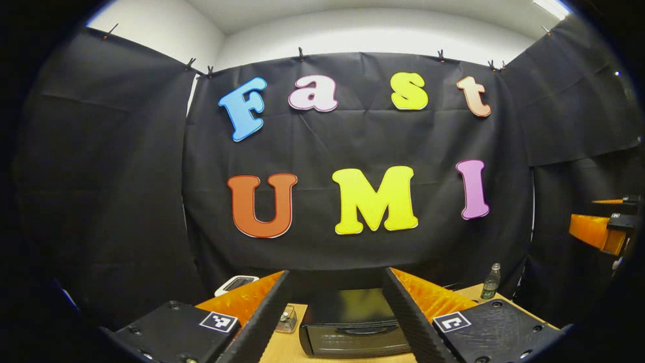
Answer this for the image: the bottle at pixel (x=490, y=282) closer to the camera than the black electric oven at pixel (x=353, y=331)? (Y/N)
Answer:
N
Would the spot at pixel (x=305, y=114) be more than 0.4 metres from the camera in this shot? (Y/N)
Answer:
Y
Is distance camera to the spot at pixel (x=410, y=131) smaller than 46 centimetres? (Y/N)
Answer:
N
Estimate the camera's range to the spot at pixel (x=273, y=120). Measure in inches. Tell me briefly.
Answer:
In this image, the depth of the spot at pixel (x=273, y=120) is roughly 33.5 inches.
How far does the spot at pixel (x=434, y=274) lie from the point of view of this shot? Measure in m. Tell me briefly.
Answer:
Relative to the camera, the spot at pixel (x=434, y=274) sits at a depth of 0.676 metres.
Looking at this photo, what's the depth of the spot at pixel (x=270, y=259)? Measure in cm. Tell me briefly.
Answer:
The spot at pixel (x=270, y=259) sits 73.8 centimetres from the camera.
